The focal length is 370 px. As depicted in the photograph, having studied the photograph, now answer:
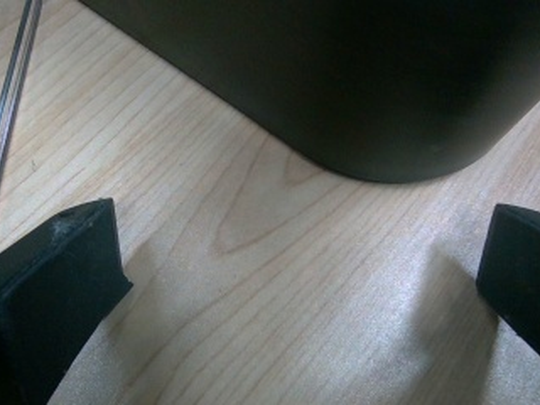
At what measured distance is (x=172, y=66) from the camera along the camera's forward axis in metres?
0.125

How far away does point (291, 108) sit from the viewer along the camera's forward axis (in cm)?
9.6

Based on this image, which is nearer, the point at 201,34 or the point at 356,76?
the point at 356,76

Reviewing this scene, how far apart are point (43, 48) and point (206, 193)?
0.084 metres

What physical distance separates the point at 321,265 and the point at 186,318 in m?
0.037

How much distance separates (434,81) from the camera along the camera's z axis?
71 millimetres

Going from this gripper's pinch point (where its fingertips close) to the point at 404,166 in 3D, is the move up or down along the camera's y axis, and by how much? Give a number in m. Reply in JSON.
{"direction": "up", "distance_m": 0.017}

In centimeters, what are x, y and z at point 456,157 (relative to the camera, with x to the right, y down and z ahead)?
(5.0, -1.2, 9.8)

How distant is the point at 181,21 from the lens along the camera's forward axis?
0.102 m

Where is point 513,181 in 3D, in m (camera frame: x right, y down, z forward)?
(0.072, -0.006, 0.109)

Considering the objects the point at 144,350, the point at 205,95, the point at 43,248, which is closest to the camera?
the point at 43,248

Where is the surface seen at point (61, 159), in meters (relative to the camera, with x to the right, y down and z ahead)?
(-0.063, -0.013, 0.109)

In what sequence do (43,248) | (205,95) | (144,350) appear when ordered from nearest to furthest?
(43,248) < (144,350) < (205,95)

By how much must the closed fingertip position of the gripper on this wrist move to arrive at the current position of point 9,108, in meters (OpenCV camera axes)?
(-0.092, -0.038, 0.003)

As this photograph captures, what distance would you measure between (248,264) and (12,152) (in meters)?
0.080

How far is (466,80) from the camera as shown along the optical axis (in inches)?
2.76

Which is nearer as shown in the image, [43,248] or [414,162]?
[43,248]

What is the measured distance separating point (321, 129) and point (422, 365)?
0.063m

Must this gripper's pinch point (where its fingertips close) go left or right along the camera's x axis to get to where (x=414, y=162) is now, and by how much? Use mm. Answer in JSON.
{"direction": "right", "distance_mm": 30}

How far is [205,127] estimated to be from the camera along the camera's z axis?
11.5 centimetres

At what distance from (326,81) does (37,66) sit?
105 mm

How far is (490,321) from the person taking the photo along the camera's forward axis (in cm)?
9.2

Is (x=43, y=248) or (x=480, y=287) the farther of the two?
(x=480, y=287)

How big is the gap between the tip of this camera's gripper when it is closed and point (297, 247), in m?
0.015

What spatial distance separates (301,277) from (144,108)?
7.3 cm

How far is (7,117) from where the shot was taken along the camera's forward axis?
11.5cm

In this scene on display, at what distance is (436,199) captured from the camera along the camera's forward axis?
10.6 centimetres
